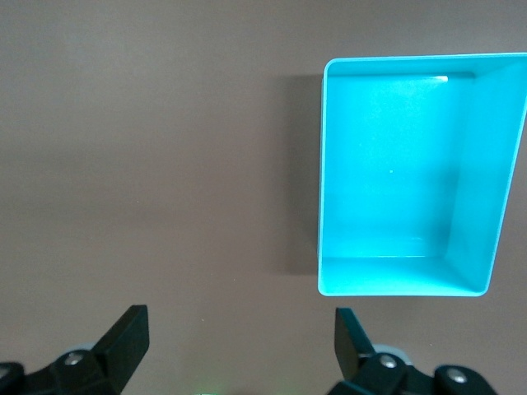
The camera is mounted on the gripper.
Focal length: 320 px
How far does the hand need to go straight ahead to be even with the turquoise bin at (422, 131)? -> That'd be 332 mm.
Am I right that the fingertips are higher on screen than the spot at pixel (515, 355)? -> Yes.
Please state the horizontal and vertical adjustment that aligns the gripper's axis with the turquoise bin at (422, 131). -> Shift 252 mm to the right and 125 mm up.
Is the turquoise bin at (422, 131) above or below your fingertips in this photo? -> In the photo, the turquoise bin at (422, 131) is above the fingertips.
